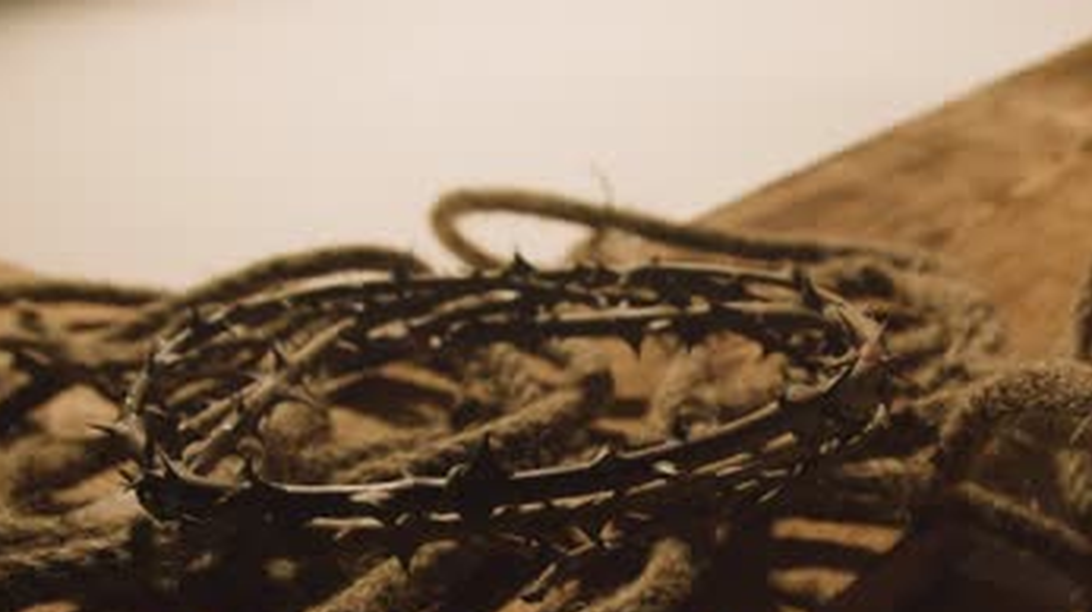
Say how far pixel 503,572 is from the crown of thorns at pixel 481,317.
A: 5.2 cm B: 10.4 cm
B
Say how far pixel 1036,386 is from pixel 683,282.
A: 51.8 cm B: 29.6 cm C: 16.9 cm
C
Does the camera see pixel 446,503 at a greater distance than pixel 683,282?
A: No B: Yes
A
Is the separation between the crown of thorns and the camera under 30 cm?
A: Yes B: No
B
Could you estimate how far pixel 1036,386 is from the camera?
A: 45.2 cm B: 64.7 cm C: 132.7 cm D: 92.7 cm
A
